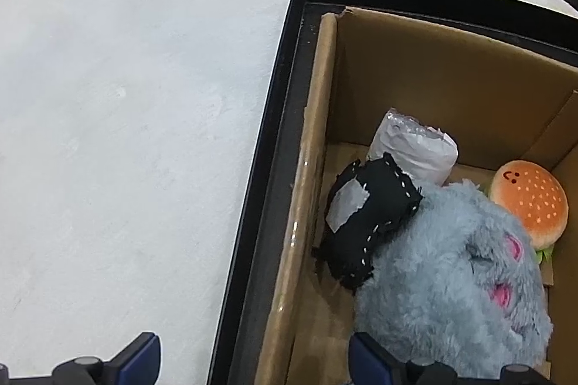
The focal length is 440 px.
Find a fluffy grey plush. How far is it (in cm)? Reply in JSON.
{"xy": [454, 279], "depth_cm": 14.7}
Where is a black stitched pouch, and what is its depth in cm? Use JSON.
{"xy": [370, 224], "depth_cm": 18.2}
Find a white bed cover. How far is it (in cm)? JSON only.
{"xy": [55, 109], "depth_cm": 29.3}
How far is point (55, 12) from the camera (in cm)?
34.8
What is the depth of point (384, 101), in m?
0.206
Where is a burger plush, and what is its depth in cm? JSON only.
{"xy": [531, 200], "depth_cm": 18.6}
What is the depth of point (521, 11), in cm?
26.1
